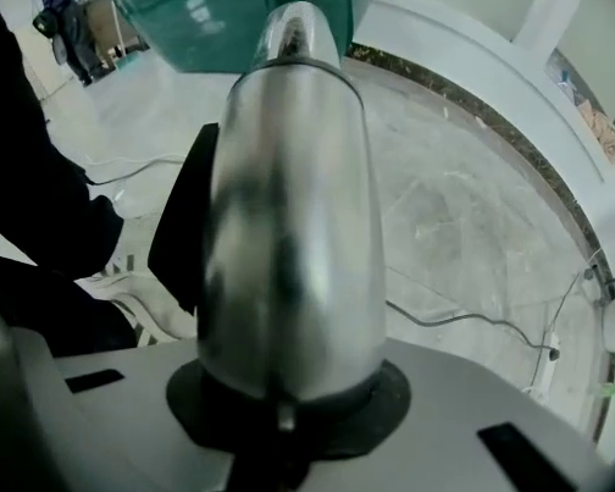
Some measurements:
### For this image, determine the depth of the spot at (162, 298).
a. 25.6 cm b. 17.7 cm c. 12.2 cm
a. 25.6 cm

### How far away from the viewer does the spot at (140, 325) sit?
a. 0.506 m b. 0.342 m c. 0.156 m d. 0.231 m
d. 0.231 m

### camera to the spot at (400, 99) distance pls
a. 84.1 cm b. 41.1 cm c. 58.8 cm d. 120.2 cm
c. 58.8 cm

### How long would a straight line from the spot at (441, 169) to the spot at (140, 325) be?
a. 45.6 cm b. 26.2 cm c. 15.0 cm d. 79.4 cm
d. 79.4 cm

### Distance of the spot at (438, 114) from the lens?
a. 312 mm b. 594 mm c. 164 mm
b. 594 mm

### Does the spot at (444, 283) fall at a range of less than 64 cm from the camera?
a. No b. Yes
b. Yes

